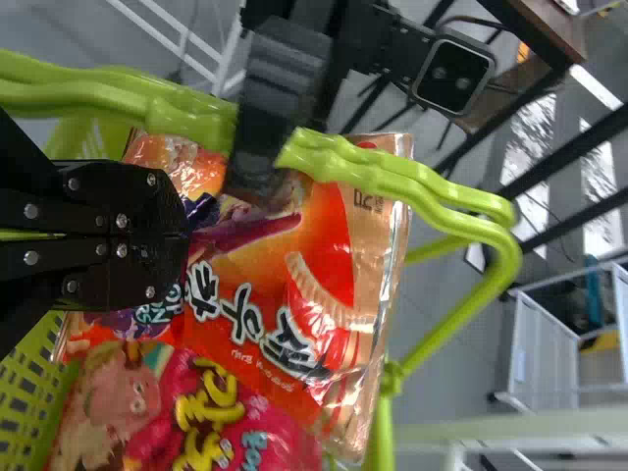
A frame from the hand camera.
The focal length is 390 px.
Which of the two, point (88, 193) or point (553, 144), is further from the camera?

Point (553, 144).

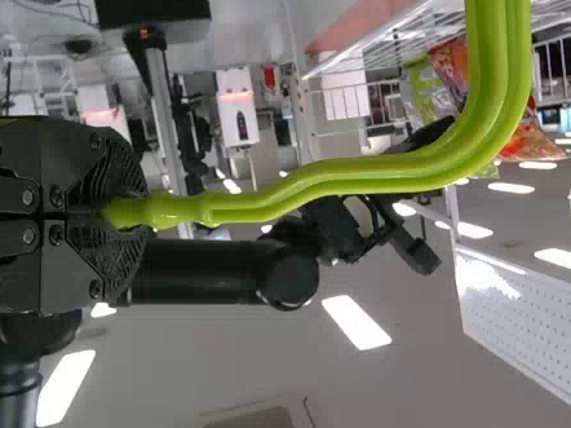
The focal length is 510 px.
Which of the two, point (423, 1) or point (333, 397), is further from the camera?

Point (333, 397).

